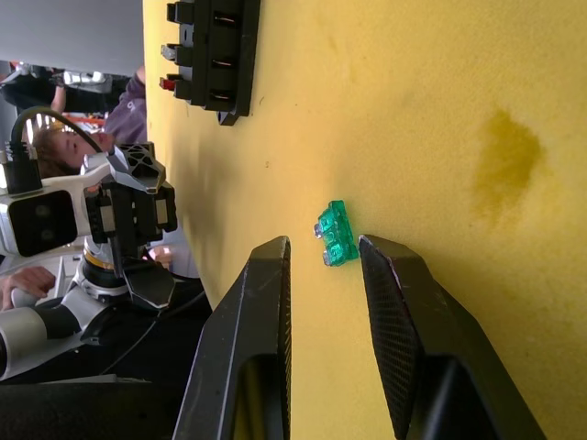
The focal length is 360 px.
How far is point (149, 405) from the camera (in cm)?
26.9
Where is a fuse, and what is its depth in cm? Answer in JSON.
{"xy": [337, 233], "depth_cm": 10.9}
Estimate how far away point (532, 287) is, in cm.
6.4
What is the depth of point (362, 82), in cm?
9.9
